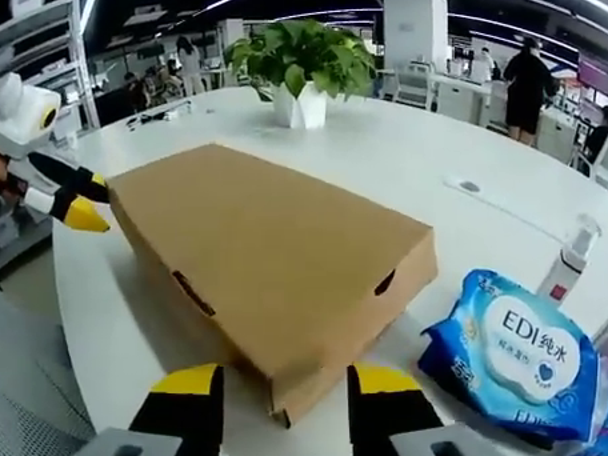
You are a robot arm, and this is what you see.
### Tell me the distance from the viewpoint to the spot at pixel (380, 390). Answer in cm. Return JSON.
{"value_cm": 8.2}

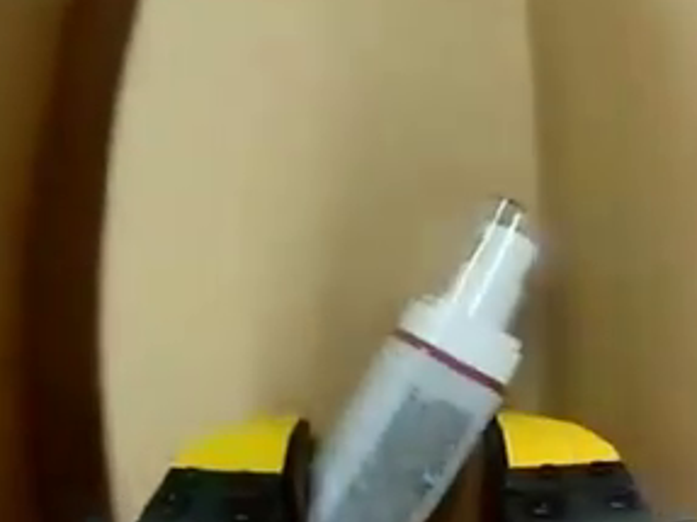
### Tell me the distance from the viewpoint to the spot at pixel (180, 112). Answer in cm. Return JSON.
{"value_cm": 13.3}

